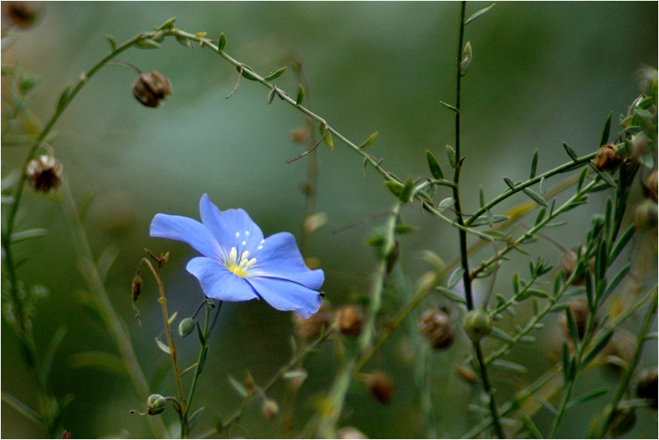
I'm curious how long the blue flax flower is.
29 mm

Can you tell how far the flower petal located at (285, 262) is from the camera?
150 mm

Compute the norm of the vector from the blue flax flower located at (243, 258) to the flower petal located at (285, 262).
7 mm

